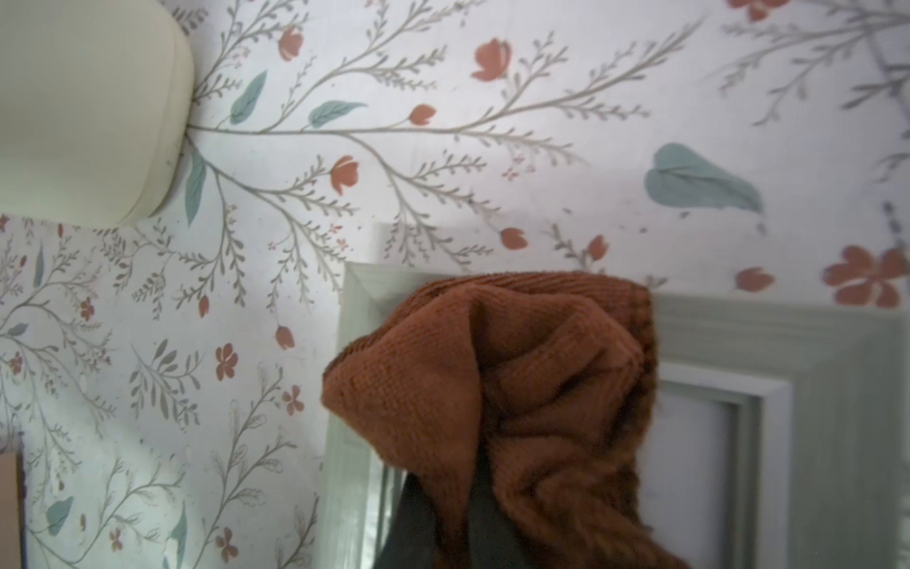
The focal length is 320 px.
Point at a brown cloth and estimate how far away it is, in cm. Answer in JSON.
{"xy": [443, 398], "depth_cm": 7.7}
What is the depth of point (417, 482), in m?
0.07
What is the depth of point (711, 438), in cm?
9.3
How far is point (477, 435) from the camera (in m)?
0.08
